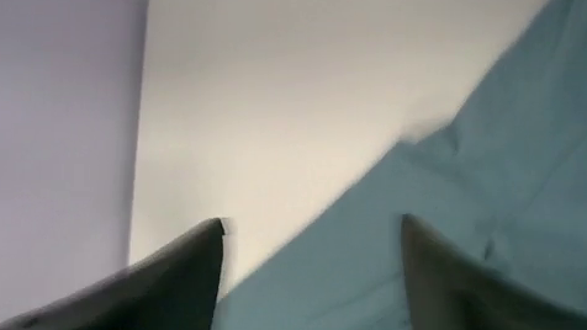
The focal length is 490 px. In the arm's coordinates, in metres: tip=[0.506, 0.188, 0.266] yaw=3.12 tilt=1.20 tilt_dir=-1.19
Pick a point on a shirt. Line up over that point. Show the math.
Shirt: at (549, 197)
Spot straight below the gripper: (581, 230)
Error right in the picture ≈ -0.016 m
Error up in the picture ≈ 0.023 m
Picture right, in the arm's axes = (cos(yaw), sin(yaw)) = (cos(3.12), sin(3.12)) = (-1.000, 0.022)
Picture up, in the arm's axes = (-sin(yaw), cos(yaw)) = (-0.022, -1.000)
Move = error right * picture right + error up * picture up = -0.016 * (-1.000, 0.022) + 0.023 * (-0.022, -1.000) = (0.015, -0.023) m
Target = tip + move = (0.506, 0.188) + (0.015, -0.023) = (0.521, 0.165) m
Length of the move = sqrt(0.015^2 + (-0.023)^2) = 0.027 m
Lined up before moving (within 0.02 m)? 0.027 >= 0.02, so no
